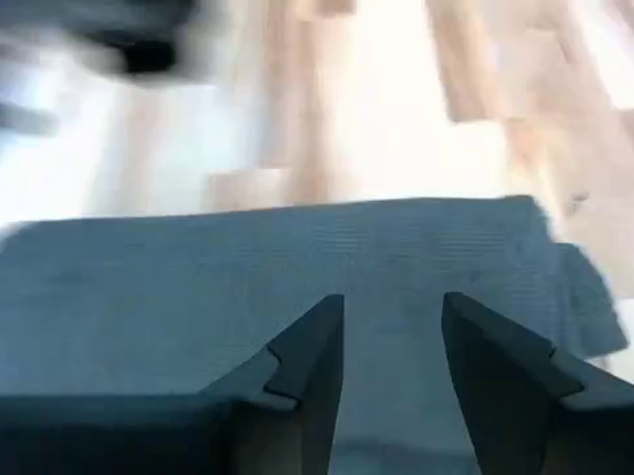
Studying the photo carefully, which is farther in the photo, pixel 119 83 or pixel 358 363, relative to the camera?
pixel 119 83

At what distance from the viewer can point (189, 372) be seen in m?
0.193

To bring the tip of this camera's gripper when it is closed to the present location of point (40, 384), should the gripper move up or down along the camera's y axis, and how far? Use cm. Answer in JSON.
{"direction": "down", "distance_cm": 4.7}

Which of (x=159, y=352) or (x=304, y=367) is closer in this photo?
(x=304, y=367)

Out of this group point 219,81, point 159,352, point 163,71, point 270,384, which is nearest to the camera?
point 270,384

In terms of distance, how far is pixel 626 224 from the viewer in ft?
0.595

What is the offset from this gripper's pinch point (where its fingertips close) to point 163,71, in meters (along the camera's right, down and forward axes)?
(-0.071, -0.075, 0.038)

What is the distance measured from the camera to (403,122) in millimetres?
233

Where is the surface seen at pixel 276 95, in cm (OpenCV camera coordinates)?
(-2.4, -8.6, 26.2)

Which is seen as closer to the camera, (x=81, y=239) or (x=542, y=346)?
(x=542, y=346)

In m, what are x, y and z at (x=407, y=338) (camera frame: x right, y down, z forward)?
(0.038, 0.042, 0.175)

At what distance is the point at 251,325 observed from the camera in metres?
0.195

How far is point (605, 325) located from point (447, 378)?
2.73 inches

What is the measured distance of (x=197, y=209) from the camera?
23.5cm

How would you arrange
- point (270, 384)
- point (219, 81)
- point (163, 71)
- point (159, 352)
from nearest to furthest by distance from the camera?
point (270, 384) → point (163, 71) → point (159, 352) → point (219, 81)

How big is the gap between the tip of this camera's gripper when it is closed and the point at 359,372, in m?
0.074

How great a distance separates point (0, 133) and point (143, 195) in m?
0.126

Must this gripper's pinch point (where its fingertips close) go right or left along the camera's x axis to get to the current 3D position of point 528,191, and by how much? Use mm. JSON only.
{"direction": "right", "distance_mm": 82}

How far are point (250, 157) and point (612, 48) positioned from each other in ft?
0.709

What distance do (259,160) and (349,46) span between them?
98 millimetres

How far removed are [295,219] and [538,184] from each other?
0.396 ft

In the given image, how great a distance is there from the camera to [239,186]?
0.236 meters

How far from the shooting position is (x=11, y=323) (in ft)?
0.736

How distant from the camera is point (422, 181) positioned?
214 millimetres

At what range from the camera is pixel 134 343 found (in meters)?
0.205

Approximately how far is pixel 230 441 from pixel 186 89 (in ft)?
0.916

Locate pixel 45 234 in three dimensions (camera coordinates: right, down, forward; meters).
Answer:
(-0.144, -0.002, 0.242)
